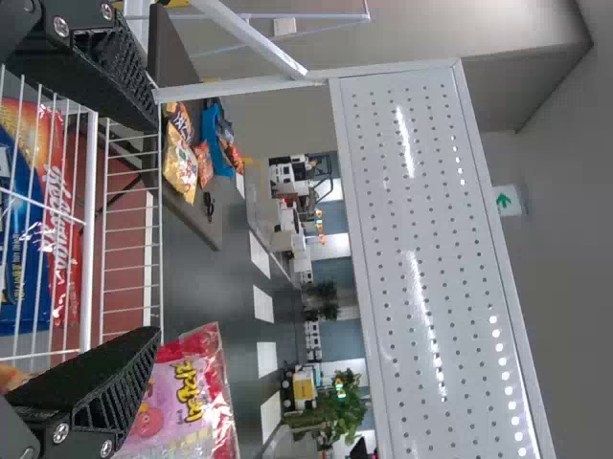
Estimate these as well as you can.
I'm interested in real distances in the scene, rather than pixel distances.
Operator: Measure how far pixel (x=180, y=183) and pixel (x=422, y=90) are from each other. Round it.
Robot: 3 ft
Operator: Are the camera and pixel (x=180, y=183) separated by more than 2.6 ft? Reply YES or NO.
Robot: YES
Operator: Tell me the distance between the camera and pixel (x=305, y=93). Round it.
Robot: 7 ft
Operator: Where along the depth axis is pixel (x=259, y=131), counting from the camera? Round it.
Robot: 8 ft
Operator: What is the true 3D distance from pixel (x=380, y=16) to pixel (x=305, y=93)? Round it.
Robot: 2 ft
